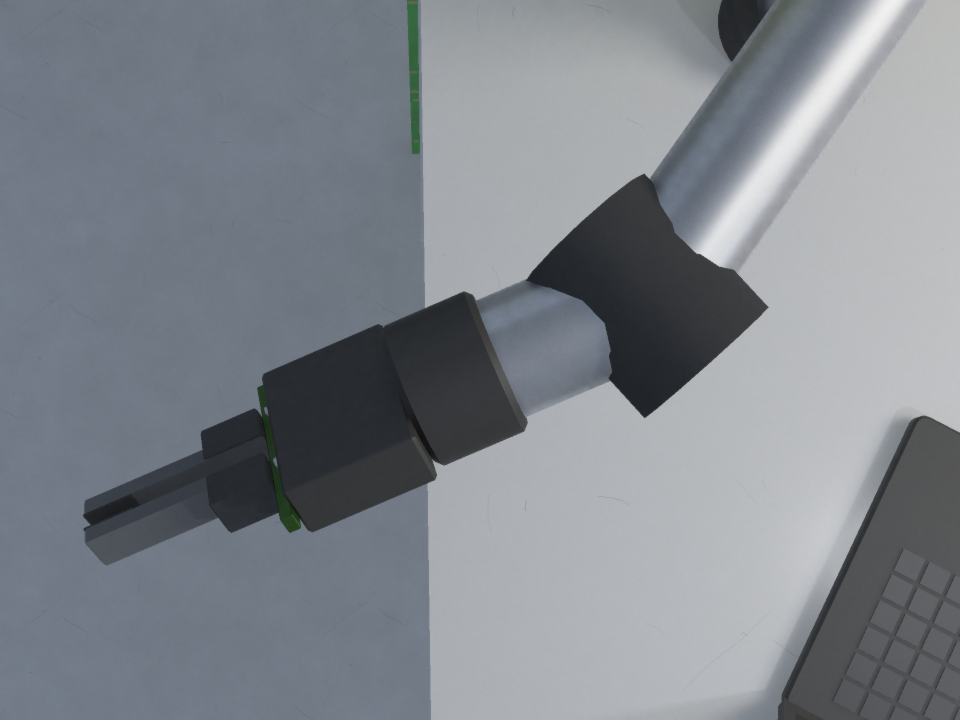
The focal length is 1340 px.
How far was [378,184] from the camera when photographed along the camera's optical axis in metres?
1.71

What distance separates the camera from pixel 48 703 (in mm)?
1601

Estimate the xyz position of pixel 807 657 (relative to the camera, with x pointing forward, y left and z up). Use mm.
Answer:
(878, -214, -194)

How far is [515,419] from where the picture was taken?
0.58 m

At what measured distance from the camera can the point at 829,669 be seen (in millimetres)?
877

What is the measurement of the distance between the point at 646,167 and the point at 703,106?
335 mm

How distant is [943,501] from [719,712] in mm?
205

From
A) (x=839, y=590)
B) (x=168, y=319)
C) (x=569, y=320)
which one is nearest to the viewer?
(x=569, y=320)

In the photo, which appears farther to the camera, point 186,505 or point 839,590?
point 839,590

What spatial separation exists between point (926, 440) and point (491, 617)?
315 millimetres

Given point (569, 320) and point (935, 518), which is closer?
point (569, 320)

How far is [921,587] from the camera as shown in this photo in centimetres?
88.7

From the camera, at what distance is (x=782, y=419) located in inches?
35.93

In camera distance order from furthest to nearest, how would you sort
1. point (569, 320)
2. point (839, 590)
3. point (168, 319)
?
point (168, 319) > point (839, 590) > point (569, 320)

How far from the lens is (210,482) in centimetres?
59.4

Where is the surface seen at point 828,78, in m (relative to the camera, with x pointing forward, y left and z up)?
(0.580, -0.151, 0.122)

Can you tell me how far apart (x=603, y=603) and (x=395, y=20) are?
106.2 cm

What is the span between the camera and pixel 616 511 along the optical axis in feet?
2.95

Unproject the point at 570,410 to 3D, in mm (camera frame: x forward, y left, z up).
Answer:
(908, -61, -34)

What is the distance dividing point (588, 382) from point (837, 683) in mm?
398

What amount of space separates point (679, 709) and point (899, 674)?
14.5 cm

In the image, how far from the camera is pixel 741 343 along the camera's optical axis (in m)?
0.92
